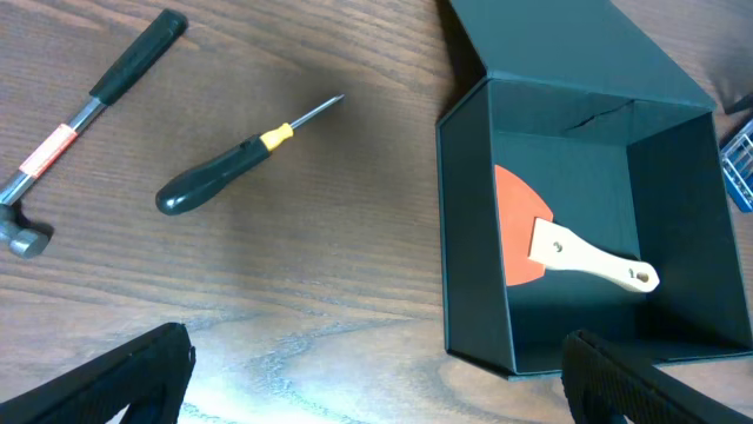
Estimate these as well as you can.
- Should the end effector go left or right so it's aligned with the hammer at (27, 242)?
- Left.
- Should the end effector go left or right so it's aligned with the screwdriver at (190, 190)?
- Left.
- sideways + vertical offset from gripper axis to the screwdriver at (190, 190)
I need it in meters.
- Left by 0.119 m / down by 0.021 m.
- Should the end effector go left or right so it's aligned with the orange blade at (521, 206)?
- Right.
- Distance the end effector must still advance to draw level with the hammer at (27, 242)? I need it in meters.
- Approximately 0.117 m.
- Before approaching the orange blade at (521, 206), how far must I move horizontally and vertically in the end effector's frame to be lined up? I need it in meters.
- Right by 0.115 m / down by 0.059 m.
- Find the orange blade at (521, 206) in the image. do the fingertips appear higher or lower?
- Lower.
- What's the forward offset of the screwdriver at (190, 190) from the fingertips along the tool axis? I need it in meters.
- Approximately 0.151 m.
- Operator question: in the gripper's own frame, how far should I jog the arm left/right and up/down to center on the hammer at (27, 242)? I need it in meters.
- Left by 0.202 m / down by 0.038 m.
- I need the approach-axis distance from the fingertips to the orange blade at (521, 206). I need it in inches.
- Approximately 8.2 in.
